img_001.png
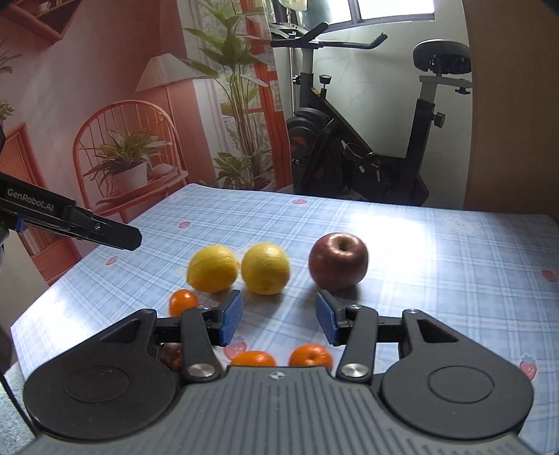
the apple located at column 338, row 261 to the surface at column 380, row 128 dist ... 117.7 centimetres
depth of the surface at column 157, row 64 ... 73.7 centimetres
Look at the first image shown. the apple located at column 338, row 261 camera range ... 24.9 centimetres
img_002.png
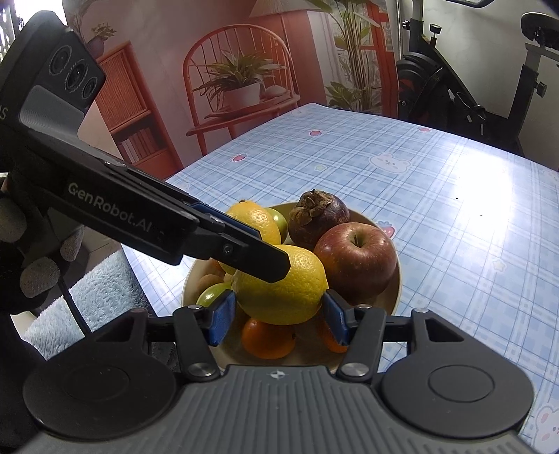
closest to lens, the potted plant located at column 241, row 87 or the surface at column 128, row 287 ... the surface at column 128, row 287
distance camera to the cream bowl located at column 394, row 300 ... 17.8 centimetres
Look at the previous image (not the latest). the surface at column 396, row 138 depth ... 113.2 centimetres
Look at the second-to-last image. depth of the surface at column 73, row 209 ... 12.3 centimetres
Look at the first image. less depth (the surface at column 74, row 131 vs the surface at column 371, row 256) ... the surface at column 371, row 256
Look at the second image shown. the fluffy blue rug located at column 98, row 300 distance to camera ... 27.8 centimetres
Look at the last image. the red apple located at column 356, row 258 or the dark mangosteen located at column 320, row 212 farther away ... the dark mangosteen
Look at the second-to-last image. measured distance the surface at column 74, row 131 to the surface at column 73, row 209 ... 84.8 centimetres
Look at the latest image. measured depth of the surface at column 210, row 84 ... 82.9 centimetres
